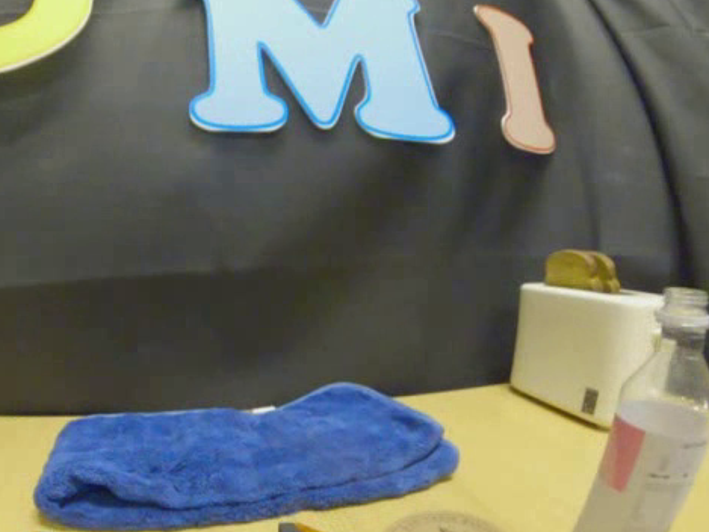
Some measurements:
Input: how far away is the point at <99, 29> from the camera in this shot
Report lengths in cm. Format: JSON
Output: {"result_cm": 51.2}
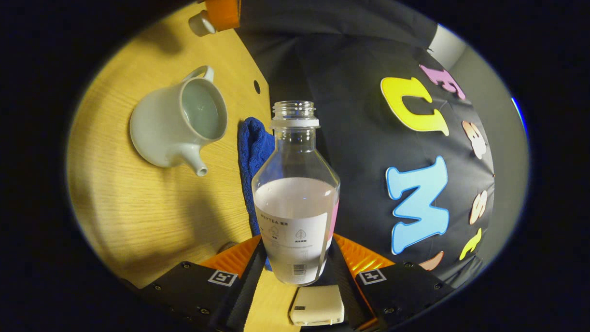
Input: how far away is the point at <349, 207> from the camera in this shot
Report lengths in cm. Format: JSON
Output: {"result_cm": 47.5}
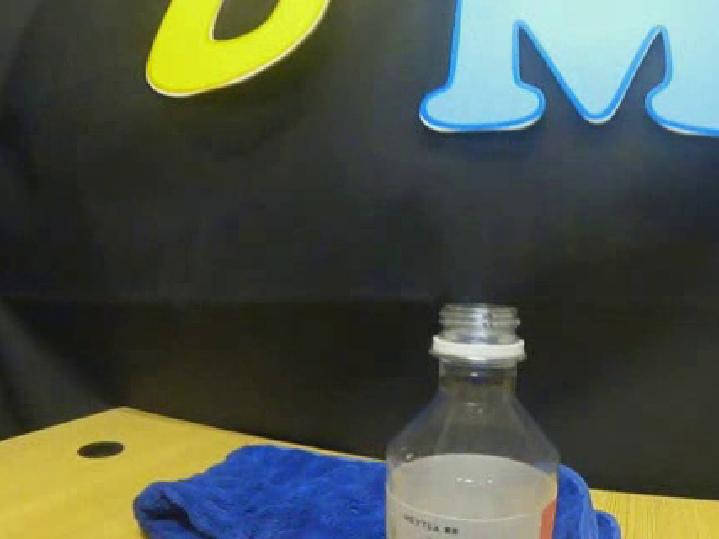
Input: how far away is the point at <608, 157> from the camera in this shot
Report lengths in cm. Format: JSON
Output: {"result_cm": 43.8}
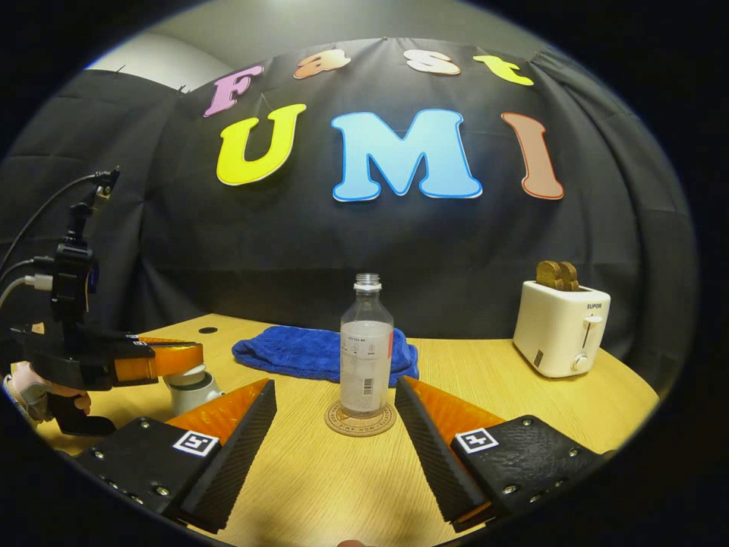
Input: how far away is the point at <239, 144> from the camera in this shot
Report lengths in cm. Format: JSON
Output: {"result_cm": 63.2}
